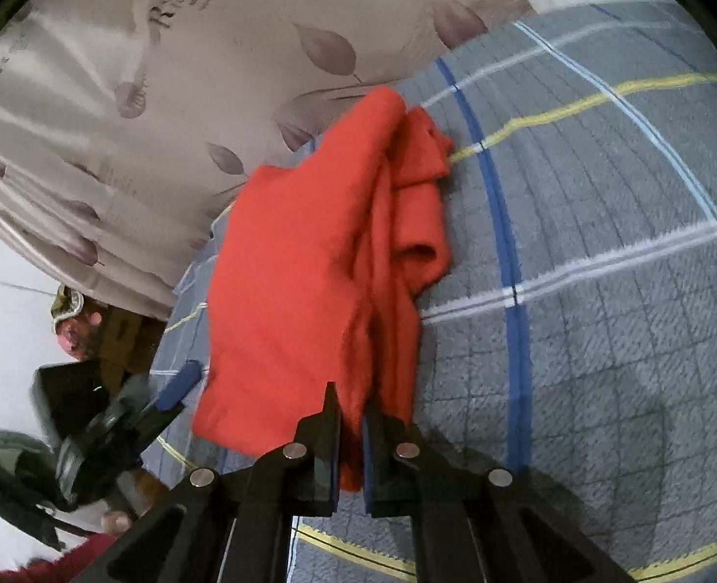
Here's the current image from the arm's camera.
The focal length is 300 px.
Camera-to-point (357, 457) range?
3.8 inches.
Tell me: point (525, 199) or point (552, 251), which is nearer the camera?
Point (552, 251).
I'm checking: point (201, 187) further than 8 inches from the camera?
Yes.
I'd like the distance from the camera to point (365, 303).
4.6 inches.
the depth at point (345, 56)?
10.8 inches.
From where this photo was taken, how far away is point (346, 259)?
5.3 inches.
How distant is point (346, 259) from point (365, 303)?
1.0 inches.
